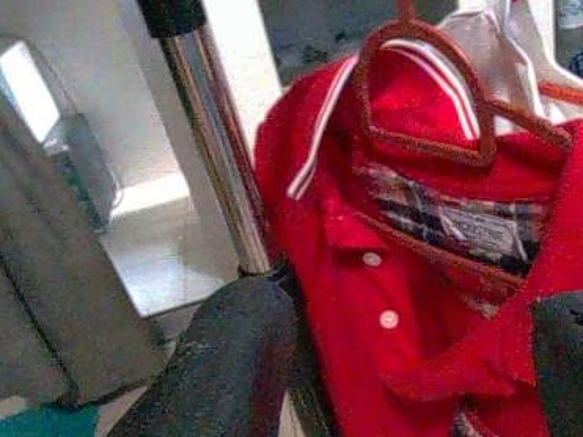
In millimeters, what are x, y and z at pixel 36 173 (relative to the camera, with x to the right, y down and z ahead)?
(-411, -71, 1094)

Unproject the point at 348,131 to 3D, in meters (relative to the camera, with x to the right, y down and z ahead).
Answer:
(0.031, -0.046, 0.342)

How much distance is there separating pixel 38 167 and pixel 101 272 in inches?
9.12

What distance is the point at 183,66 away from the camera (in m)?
0.264

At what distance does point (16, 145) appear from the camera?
106.9cm

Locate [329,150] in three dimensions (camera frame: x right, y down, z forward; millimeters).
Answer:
(21, -36, 348)

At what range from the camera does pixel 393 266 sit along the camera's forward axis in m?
0.364

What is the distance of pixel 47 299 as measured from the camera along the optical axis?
46.57 inches

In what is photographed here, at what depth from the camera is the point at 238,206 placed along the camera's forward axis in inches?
11.81

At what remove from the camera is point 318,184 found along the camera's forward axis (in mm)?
347

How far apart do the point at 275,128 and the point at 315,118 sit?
40mm

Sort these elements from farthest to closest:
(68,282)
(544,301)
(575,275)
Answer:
(68,282)
(575,275)
(544,301)

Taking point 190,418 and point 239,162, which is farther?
point 239,162

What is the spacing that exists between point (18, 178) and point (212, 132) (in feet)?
2.977

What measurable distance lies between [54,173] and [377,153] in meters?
0.897

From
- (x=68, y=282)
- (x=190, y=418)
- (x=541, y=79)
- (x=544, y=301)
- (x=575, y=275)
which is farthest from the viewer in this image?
(x=68, y=282)

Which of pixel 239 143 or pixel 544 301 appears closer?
pixel 544 301

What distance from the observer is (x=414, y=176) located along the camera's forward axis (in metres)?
0.322

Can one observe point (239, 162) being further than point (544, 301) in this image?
Yes

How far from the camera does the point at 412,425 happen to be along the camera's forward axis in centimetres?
39.7

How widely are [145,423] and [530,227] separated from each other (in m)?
0.239

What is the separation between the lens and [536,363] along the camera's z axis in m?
0.096

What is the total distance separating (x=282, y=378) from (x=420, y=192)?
9.50 inches
